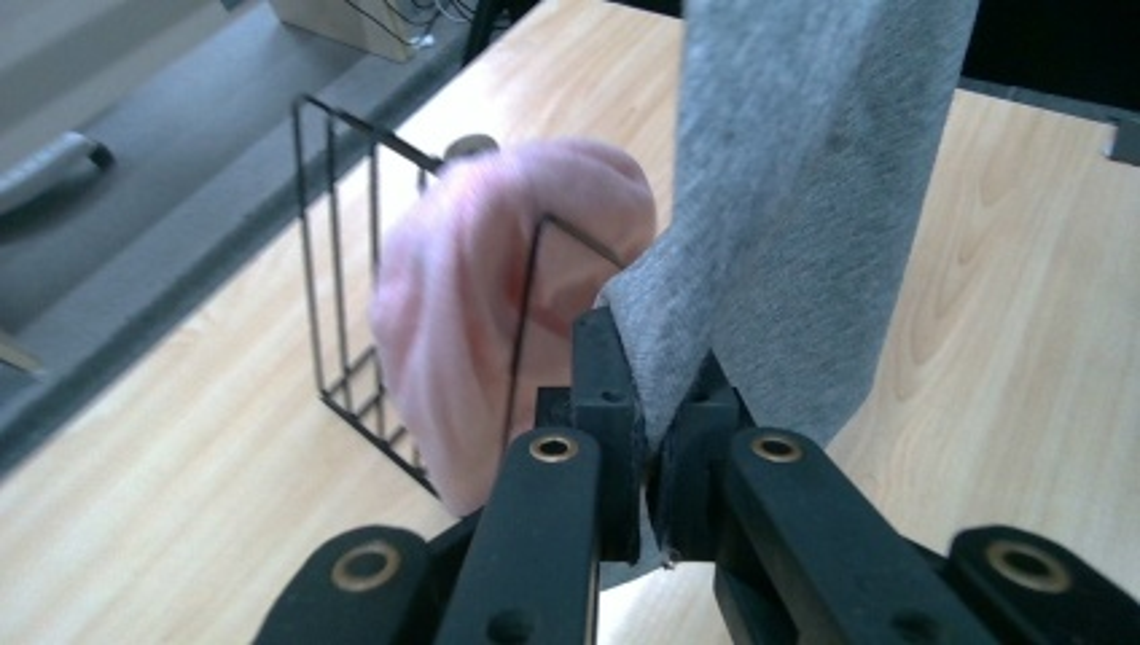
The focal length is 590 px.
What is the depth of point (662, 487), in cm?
8.6
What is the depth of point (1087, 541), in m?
0.296
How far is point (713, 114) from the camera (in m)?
0.082
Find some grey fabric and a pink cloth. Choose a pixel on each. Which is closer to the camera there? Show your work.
Grey fabric: at (818, 87), depth ≈ 8.3 cm
Pink cloth: at (458, 243), depth ≈ 20.2 cm
Depths: 8.3 < 20.2
Closer to the camera: grey fabric
